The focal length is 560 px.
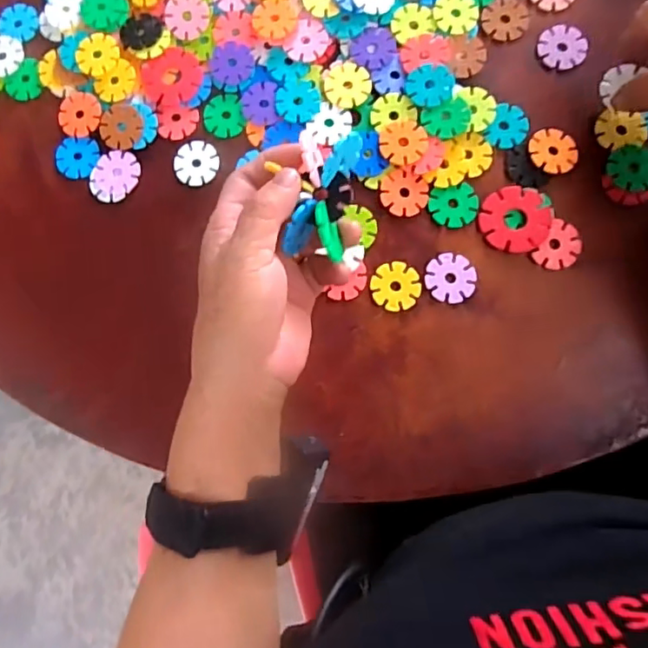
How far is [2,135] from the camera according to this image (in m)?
0.37

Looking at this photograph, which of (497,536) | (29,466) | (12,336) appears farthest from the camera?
(29,466)

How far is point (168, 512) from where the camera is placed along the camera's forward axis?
0.880ft

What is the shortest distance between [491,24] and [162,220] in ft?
0.88

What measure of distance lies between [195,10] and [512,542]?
1.251 feet

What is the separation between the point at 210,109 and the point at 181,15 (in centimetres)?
7.1

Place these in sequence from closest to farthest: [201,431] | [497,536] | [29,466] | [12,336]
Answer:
[201,431]
[497,536]
[12,336]
[29,466]

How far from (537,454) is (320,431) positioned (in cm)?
13.1

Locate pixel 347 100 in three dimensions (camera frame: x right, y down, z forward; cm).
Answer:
(1.5, -15.5, 37.6)

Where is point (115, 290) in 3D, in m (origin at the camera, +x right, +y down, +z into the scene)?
(-0.144, -0.023, 0.366)

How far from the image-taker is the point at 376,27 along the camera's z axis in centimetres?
38.0

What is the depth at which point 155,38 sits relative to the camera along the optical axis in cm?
36.8

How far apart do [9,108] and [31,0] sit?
0.283 ft

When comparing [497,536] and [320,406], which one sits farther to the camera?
[320,406]

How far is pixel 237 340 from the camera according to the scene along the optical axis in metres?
0.26

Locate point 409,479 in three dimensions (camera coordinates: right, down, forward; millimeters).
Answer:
(50, 95, 367)

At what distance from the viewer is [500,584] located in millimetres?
269

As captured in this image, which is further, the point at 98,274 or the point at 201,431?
the point at 98,274

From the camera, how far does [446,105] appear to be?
374mm

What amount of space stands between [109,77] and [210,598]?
13.16 inches

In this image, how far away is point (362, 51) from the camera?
14.89 inches

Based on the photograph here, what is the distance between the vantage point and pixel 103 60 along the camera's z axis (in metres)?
0.36

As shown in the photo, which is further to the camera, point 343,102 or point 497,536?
point 343,102
